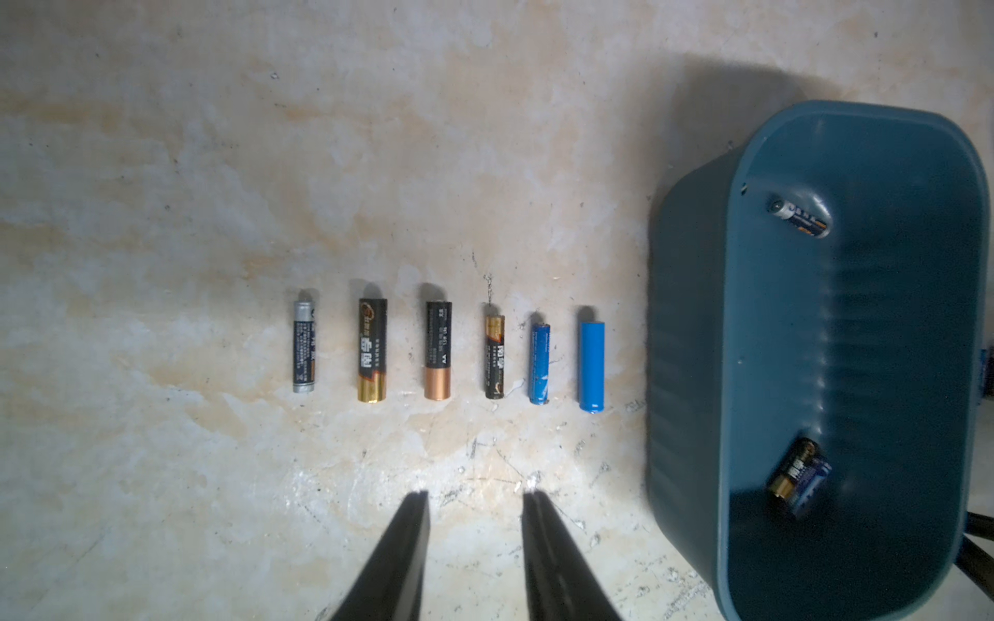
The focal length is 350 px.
If the end effector wanted to touch the grey-tipped battery seen at (302, 307), how should it shift along each of its own axes in millimeters? Roughly is fine. Number only. Positive means right and down and forward.
[-89, -14, 89]
Check whether the thicker black-and-gold battery seen at (370, 305) lies right of the TCP.
nope
In order to align with the bright blue battery seen at (540, 330), should the arm translate left or right?
right
